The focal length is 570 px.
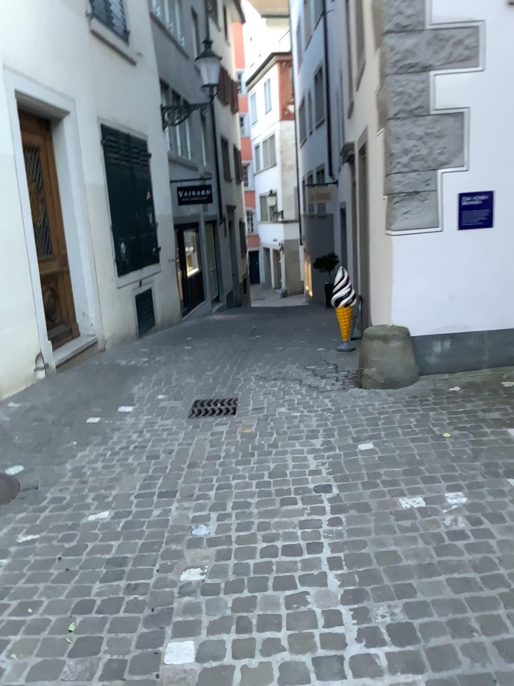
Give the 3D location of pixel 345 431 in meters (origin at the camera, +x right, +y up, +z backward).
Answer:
(0.57, -0.61, -3.59)

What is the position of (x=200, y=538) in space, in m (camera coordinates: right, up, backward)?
(-0.24, -0.88, -2.46)

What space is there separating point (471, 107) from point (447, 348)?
1.86 m

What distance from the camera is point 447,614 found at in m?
1.82

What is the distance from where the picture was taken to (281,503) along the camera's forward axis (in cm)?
272

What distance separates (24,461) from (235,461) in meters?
1.33

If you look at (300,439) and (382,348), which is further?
(382,348)

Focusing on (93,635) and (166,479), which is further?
(166,479)

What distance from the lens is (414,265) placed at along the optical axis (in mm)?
4527

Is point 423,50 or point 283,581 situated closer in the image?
point 283,581

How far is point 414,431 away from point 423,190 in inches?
78.7

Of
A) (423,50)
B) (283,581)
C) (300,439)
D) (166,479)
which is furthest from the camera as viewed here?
(423,50)

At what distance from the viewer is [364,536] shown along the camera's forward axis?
7.68 feet

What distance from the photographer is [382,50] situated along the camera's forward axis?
4.23 metres

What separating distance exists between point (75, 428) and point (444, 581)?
288 centimetres

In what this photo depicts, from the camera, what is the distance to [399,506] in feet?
8.34

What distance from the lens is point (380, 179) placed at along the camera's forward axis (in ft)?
14.6

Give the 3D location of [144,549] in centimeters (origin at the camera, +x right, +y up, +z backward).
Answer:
(-47, -91, -241)

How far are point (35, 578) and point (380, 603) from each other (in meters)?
1.34

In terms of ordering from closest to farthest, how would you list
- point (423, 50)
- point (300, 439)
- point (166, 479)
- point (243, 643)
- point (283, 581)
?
1. point (243, 643)
2. point (283, 581)
3. point (166, 479)
4. point (300, 439)
5. point (423, 50)

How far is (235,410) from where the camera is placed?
4.30 metres

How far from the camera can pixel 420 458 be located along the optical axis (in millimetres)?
3047

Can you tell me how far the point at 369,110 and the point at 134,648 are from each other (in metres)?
4.13
